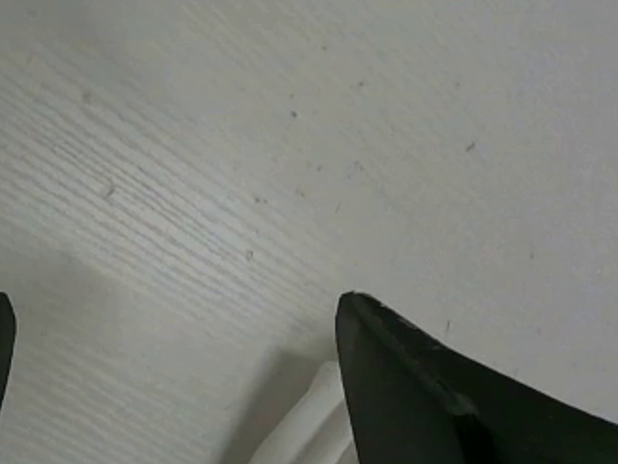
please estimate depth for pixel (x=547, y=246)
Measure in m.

0.305

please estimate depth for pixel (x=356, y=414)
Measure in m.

0.137

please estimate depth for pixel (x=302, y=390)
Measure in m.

0.236

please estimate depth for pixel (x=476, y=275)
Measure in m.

0.281

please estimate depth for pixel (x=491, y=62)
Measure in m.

0.280

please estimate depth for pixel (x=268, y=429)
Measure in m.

0.228

